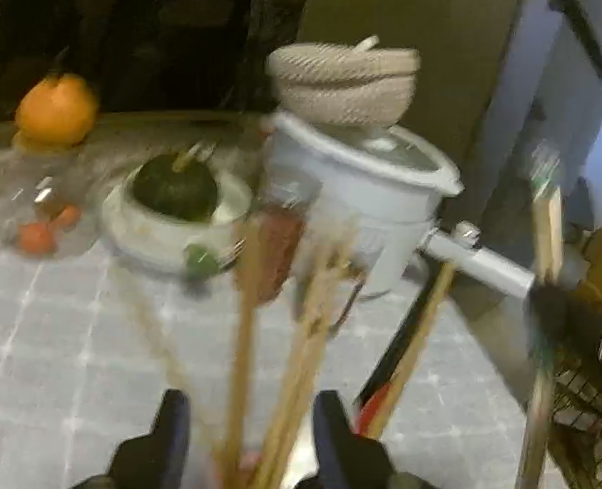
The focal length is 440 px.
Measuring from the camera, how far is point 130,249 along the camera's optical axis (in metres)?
0.443

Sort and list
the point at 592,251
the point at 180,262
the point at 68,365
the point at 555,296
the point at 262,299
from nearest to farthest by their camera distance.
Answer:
the point at 555,296
the point at 68,365
the point at 180,262
the point at 262,299
the point at 592,251

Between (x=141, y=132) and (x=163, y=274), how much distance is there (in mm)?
225

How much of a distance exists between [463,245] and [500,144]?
0.209 meters

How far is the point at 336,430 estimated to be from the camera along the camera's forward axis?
0.103m

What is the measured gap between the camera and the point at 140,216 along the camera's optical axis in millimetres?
430

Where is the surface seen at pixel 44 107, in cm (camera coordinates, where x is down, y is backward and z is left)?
(-13.9, -35.3, 23.8)

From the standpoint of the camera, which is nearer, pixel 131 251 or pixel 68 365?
pixel 68 365

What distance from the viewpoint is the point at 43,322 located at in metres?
0.350

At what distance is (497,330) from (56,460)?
1.252 metres

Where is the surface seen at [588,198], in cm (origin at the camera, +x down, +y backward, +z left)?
(-33.6, -230.9, -180.4)

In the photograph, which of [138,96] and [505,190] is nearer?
[138,96]

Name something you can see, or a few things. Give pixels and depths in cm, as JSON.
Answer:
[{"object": "grey checked tablecloth", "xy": [41, 360], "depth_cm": 31.5}, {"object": "white pot", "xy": [361, 188], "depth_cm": 44.5}, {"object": "green squash", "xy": [176, 188], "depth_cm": 45.3}, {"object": "orange", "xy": [54, 109], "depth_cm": 35.6}]

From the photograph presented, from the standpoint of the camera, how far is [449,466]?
0.359 m

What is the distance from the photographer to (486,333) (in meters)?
1.196

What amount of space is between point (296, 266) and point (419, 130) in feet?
1.204

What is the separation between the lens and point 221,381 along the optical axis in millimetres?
369

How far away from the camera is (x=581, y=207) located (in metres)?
2.341
